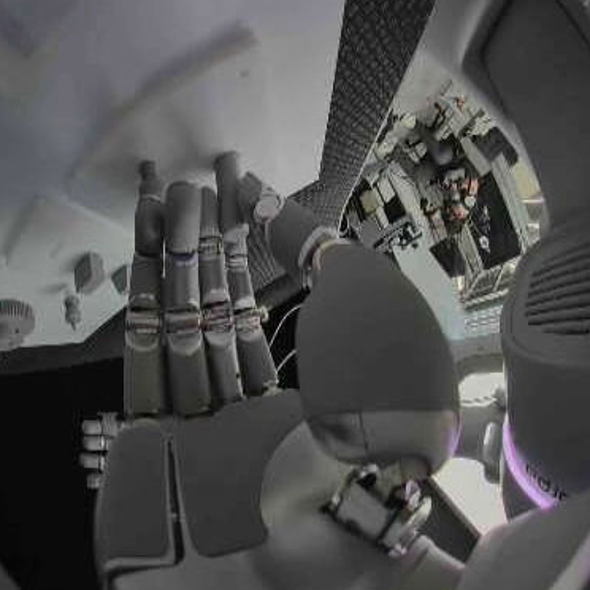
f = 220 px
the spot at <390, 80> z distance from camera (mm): 134
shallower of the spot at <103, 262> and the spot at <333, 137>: spot at <103, 262>
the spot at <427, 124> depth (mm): 1932
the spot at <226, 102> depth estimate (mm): 84
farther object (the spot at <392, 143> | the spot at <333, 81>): spot at <392, 143>
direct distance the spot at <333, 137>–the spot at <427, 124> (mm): 2783
